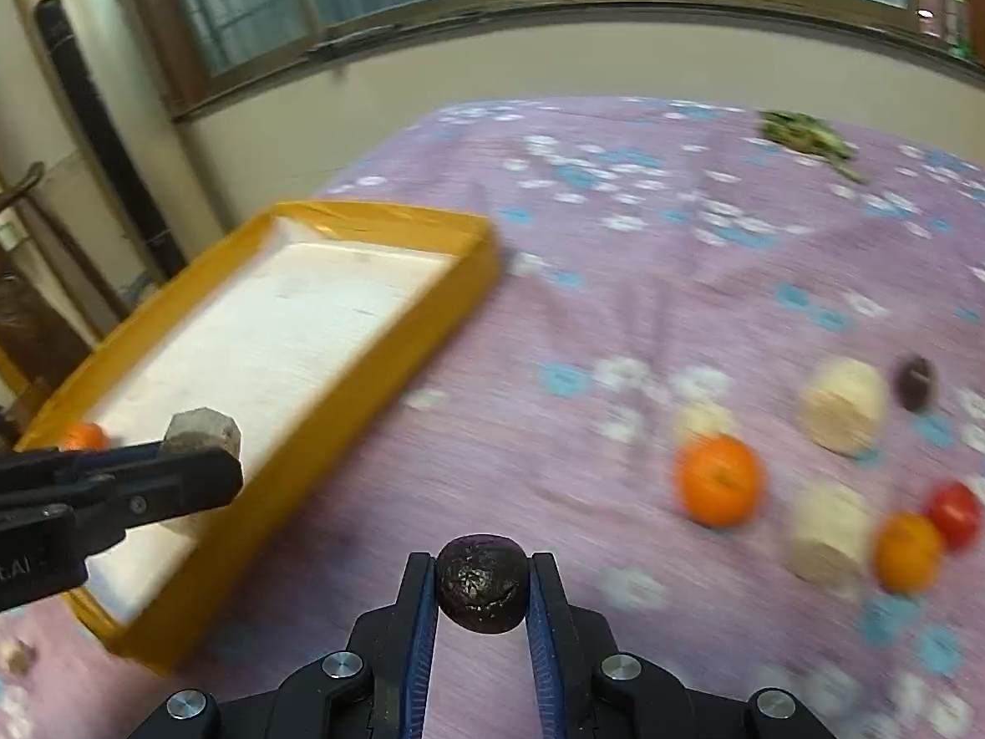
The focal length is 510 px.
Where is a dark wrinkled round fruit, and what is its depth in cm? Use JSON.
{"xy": [484, 584], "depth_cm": 11.0}
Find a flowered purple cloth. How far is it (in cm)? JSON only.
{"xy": [688, 279], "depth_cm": 28.0}
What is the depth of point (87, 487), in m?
0.105
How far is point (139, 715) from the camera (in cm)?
17.6
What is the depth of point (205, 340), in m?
0.351
